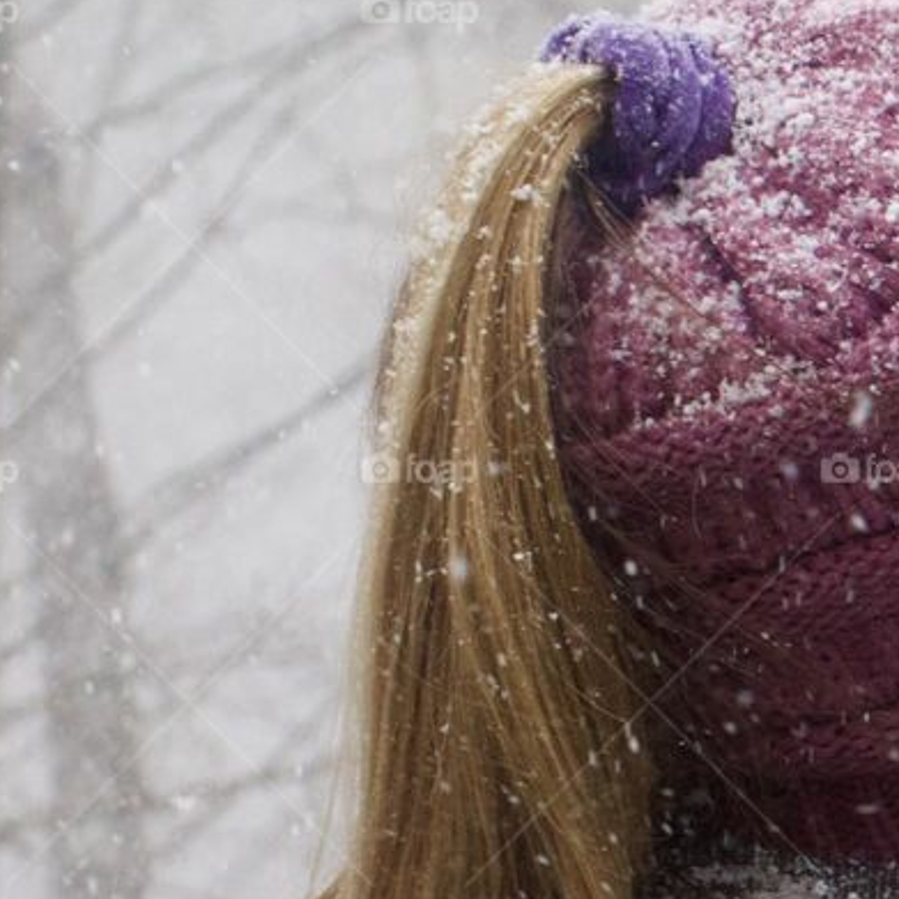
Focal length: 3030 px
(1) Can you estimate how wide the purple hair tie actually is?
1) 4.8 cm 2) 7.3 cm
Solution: 1
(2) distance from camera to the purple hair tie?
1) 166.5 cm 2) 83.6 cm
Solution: 2
